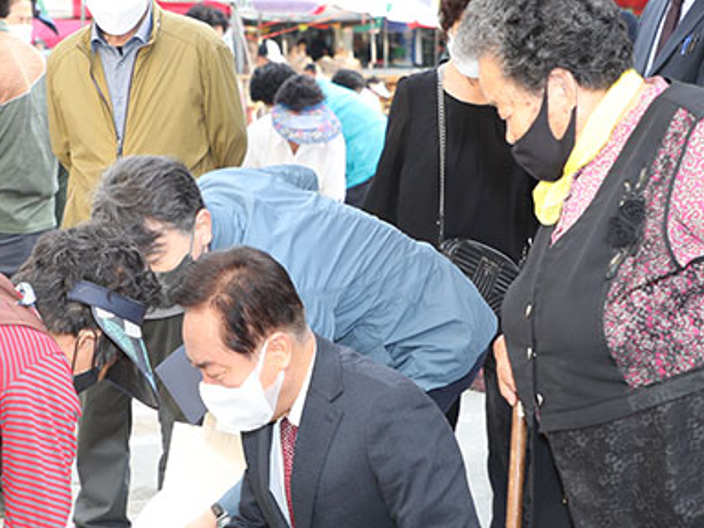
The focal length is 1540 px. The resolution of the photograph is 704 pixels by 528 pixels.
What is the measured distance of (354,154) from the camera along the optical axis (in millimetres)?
8817

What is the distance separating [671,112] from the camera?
271 centimetres

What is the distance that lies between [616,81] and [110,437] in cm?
294

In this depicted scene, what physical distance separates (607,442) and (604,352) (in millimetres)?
162

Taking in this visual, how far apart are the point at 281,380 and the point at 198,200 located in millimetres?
760

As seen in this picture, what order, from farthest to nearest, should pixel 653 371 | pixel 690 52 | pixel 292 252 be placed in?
pixel 690 52 → pixel 292 252 → pixel 653 371

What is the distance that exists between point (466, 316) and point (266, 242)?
2.07ft

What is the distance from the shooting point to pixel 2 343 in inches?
106

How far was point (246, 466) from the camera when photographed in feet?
11.8

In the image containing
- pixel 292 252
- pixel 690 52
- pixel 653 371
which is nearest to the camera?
pixel 653 371

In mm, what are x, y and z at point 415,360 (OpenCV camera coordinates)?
(174, 268, 4281)

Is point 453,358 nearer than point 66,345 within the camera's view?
No

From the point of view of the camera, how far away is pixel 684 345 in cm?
264

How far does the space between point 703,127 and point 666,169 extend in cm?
10

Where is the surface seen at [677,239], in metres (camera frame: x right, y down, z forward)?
(0.55, -0.04, 2.65)

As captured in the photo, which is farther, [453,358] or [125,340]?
[453,358]

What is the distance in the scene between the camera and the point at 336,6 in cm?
1573

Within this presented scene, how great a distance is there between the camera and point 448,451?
3.40m

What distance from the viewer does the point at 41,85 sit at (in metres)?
6.45

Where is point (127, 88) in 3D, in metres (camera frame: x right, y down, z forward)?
(-0.78, -0.60, 5.35)

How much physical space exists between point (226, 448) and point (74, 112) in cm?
180

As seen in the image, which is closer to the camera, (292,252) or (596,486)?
(596,486)

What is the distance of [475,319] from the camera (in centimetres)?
434
